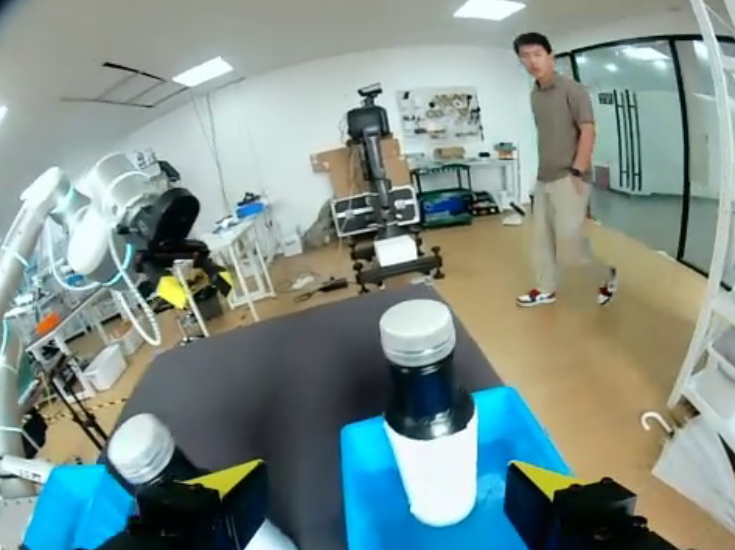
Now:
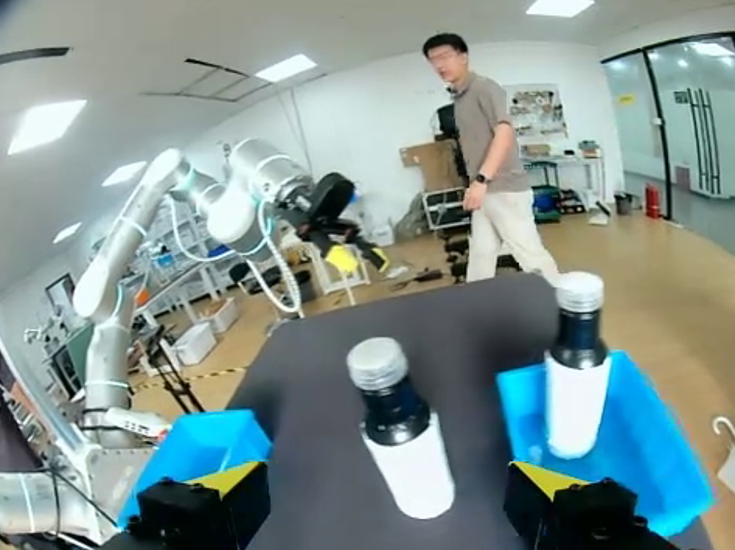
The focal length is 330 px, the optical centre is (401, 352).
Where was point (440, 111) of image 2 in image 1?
[349, 114]
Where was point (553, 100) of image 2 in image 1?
[471, 103]
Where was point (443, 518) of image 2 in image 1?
out of view
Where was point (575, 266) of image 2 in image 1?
[485, 268]
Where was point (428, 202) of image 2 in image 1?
[336, 209]
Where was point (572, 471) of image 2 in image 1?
[447, 542]
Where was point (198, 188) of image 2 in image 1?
[72, 210]
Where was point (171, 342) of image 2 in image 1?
[84, 367]
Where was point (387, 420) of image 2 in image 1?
hidden
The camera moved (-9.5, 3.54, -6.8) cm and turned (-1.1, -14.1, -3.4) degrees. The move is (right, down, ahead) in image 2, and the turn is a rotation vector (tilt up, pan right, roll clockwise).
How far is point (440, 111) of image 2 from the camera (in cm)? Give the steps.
Match in image 1: (349, 114)
Lens distortion: too large to triangulate
Depth by eye: about 199.1 cm
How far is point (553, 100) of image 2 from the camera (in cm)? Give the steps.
Match in image 1: (471, 103)
Lens distortion: too large to triangulate
Depth by eye: about 294.4 cm
